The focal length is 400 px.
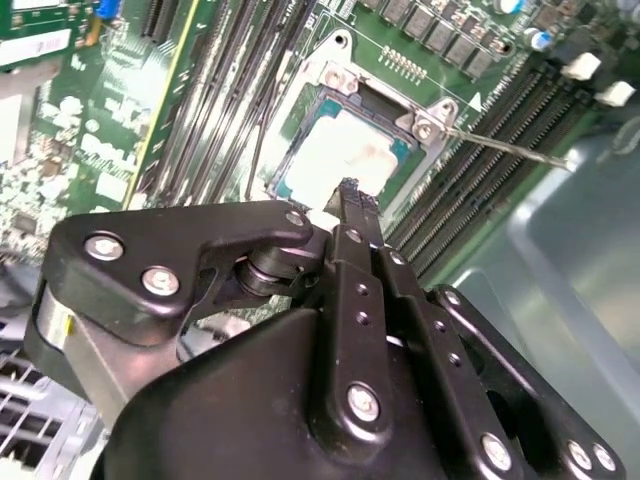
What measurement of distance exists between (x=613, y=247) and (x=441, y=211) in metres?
0.075

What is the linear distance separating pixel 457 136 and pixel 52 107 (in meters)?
0.181

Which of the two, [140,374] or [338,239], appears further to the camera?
[338,239]

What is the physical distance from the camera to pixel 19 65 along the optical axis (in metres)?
0.121

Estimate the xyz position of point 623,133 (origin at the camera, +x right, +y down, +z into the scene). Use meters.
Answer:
(0.129, -0.044, 0.165)

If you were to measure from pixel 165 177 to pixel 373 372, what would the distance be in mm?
158

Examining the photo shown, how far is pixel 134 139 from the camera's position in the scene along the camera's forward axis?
18.7 centimetres

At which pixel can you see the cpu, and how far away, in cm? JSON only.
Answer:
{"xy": [345, 150], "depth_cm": 18.1}

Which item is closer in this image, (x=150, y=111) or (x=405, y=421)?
(x=405, y=421)

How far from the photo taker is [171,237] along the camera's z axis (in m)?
0.081

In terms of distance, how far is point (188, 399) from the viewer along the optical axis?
0.185ft

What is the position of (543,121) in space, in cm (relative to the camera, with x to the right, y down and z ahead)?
(10.2, -5.3, 17.8)

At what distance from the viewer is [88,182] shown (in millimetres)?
200

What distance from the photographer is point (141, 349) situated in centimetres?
6.8

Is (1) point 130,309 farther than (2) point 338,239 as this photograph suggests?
No

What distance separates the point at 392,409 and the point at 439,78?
0.492 feet

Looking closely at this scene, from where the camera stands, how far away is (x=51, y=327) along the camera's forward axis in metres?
0.073

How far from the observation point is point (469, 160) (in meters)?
0.190
